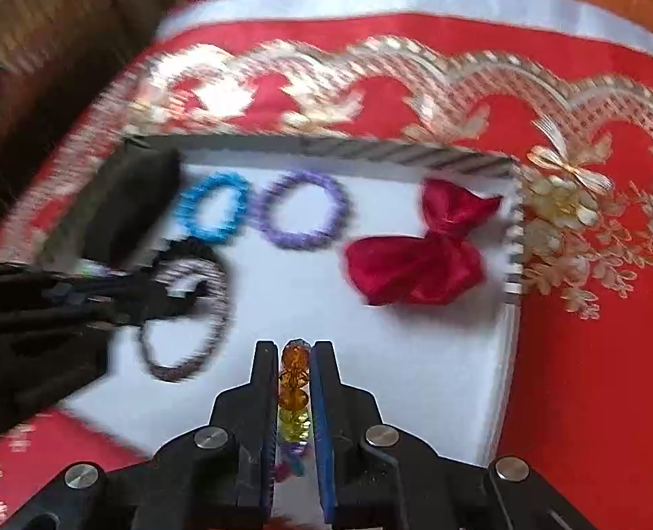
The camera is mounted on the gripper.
### depth of point <439, 527>
(in millimeters) A rough figure will do. Spell it out.
fifty-seven millimetres

### Find the distance between point <325, 217> and the camera. (in millimeters) A rough figure will do. Spell it out.
two hundred eighty-one millimetres

### What distance is point <121, 526> from the camera at? (in millimeters) A rough figure will do. Spell it out.
sixty-one millimetres

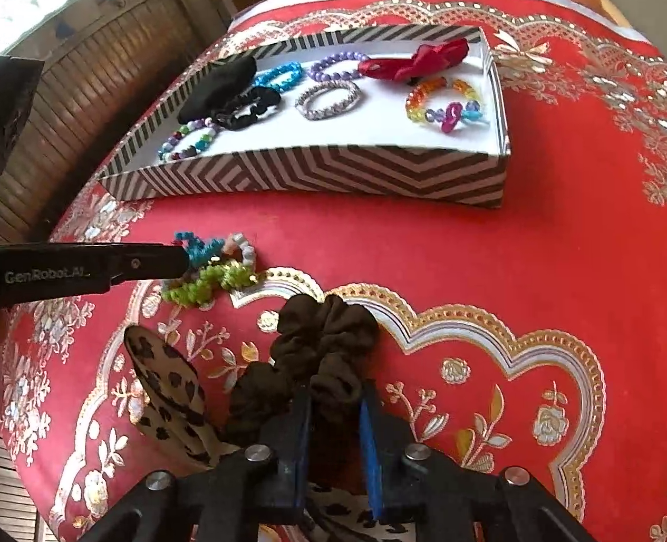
### depth of point <179, 170>
(in millimeters) A rough figure will do. Spell it out.
two hundred millimetres

### Find the distance between point <599, 373> and the camera. (in millimeters) A rough figure will do. Spell it out.
ninety-nine millimetres

### What distance is point <456, 235> from the camera at? (in millimeters) A rough figure will do. Spell it out.
one hundred fifty-two millimetres

